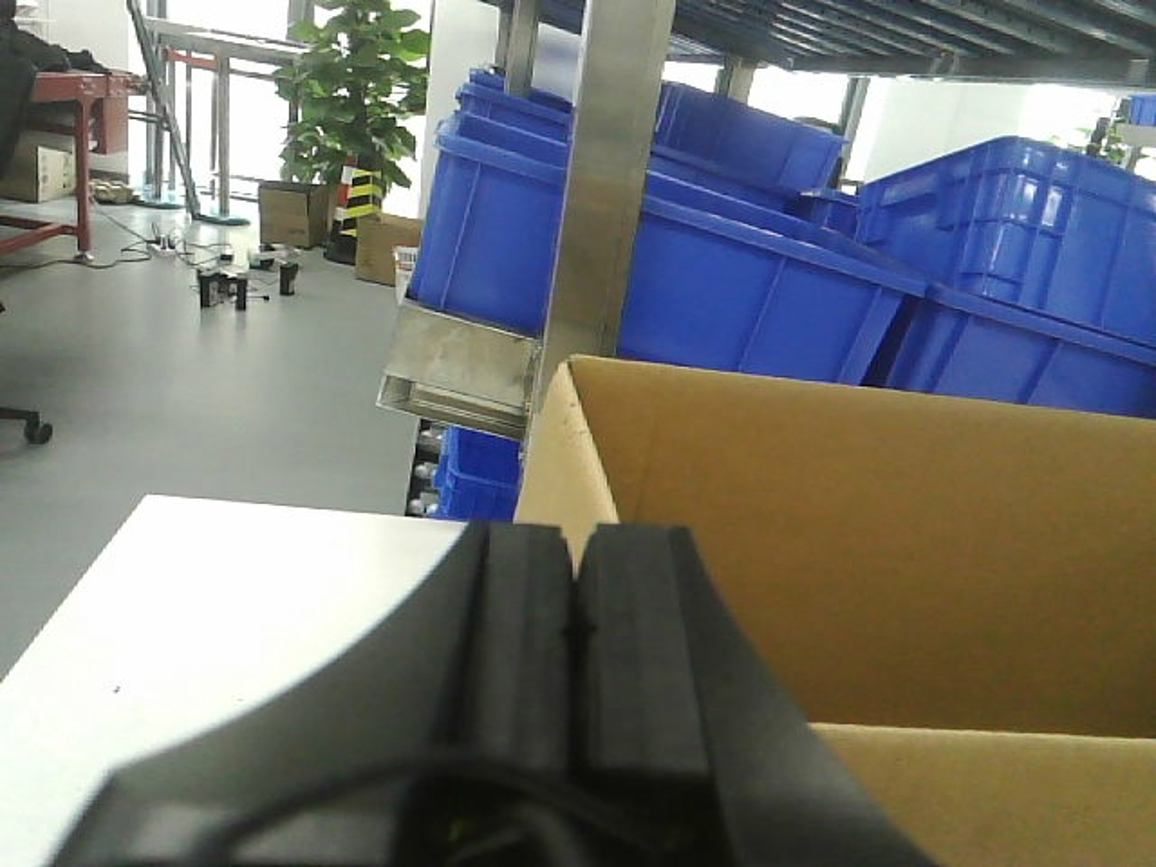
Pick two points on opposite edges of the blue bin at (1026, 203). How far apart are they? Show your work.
Real size ≈ 14.6 cm
Endpoints: (999, 299), (1044, 142)
Size in pixels = √((1044 − 999)² + (299 − 142)²) = 163 px
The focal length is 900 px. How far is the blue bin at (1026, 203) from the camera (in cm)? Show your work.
Depth = focal length × real size ÷ size in pixels = 900 × 14.6 ÷ 163 = 80.6 cm
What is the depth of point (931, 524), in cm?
49.7
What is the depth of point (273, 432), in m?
2.654
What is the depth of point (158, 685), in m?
0.541
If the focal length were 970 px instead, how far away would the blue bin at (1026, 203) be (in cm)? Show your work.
Depth = focal length × real size ÷ size in pixels = 970 × 14.6 ÷ 163 = 86.9 cm
